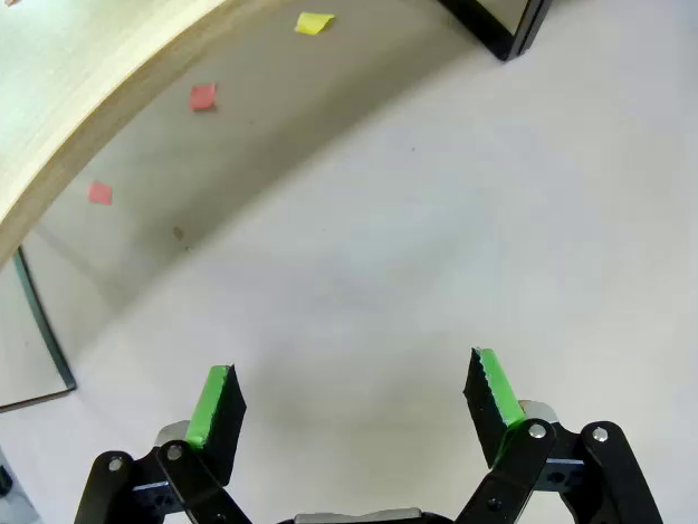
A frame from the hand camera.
Q: camera to the spot at pixel (133,306) distance pls
A: 255mm
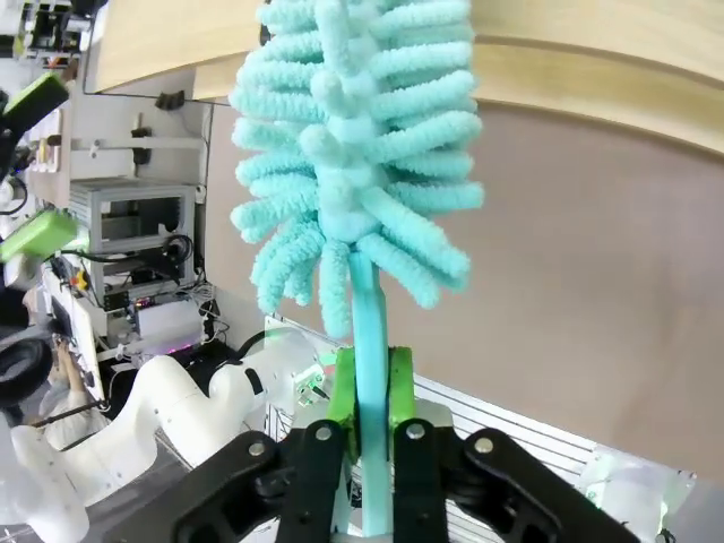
Q: camera to the spot at pixel (635,277) distance pls
A: 433mm
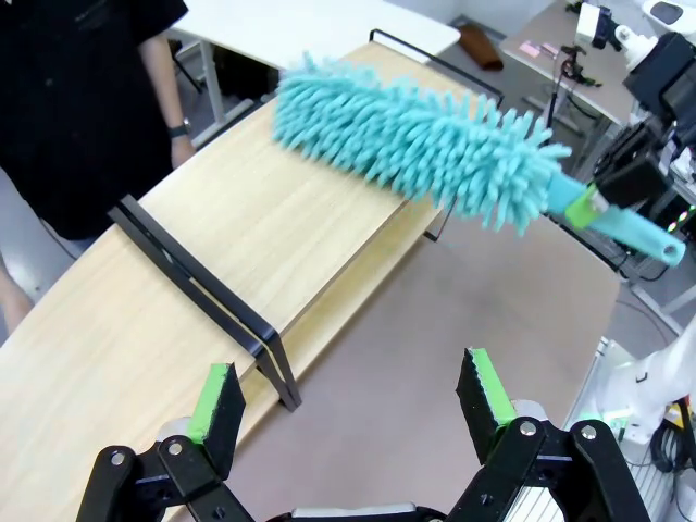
Q: camera to the spot at pixel (324,103) distance pls
A: 348mm
